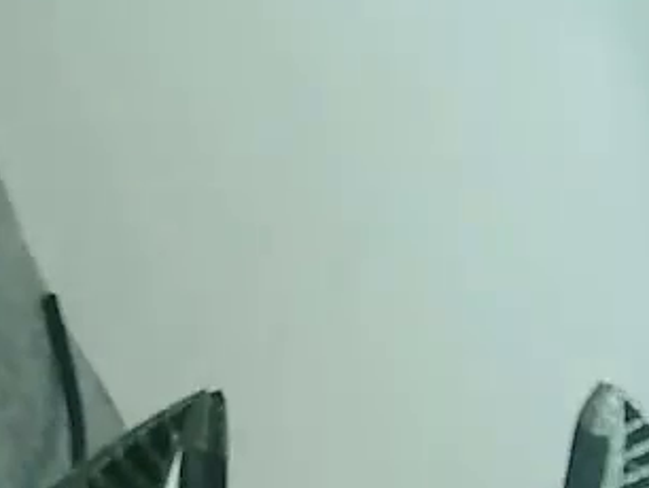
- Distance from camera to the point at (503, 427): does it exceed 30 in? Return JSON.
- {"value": false}
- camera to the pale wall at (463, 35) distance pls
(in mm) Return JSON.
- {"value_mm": 303}
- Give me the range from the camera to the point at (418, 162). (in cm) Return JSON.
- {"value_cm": 31.6}
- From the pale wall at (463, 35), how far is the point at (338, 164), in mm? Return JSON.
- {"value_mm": 57}
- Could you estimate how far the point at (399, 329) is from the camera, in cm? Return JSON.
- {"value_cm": 33.6}
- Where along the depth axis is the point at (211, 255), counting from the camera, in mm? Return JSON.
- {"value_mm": 317}
